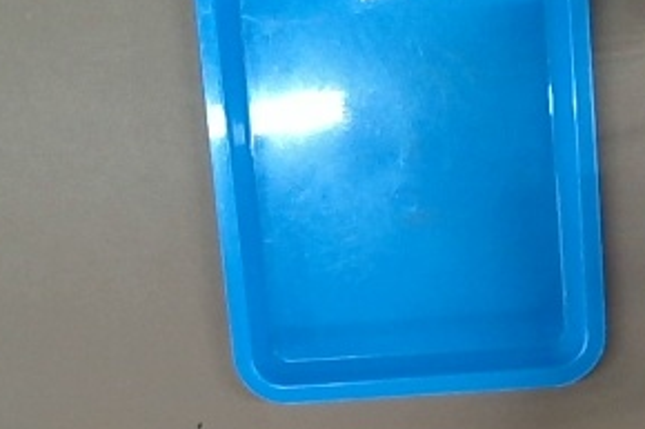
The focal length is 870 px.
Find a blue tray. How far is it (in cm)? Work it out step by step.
Pixel: (397, 54)
Opposite edges: (214, 168), (593, 135)
Size in pixels = √((593 − 214)² + (168 − 135)²) = 380 px
Actual size ≈ 26.3 cm
Depth = focal length × actual size ÷ size in pixels = 870 × 26.3 ÷ 380 = 60.2 cm
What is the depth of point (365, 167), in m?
0.619
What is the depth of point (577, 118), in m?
0.585
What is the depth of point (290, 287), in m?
0.634
